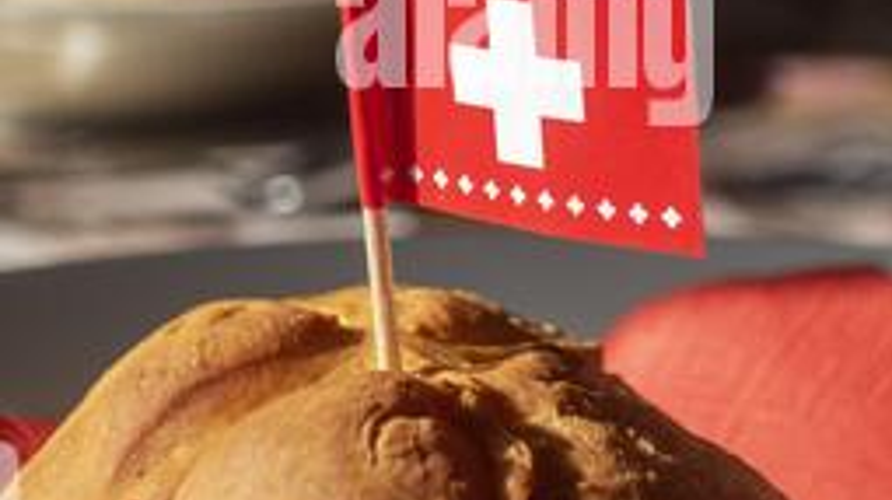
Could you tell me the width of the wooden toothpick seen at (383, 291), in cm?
0.2 cm.
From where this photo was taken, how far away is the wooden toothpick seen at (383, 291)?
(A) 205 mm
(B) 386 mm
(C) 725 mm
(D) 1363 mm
(B) 386 mm
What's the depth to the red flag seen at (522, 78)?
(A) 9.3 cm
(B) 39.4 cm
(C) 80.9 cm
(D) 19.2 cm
(B) 39.4 cm
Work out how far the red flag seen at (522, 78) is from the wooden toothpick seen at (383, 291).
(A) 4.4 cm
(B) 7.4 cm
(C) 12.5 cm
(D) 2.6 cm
(D) 2.6 cm
